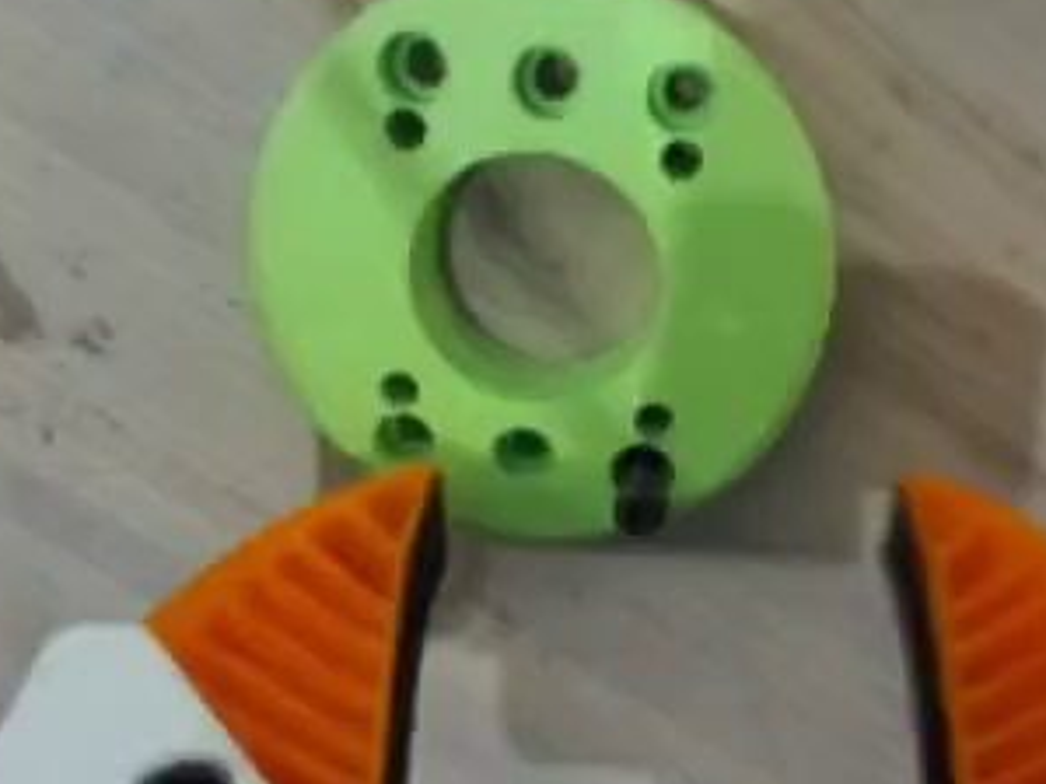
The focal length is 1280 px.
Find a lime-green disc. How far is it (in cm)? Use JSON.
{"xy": [523, 57], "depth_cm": 18.2}
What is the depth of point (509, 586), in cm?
23.4
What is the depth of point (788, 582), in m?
0.232
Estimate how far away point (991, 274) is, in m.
0.209
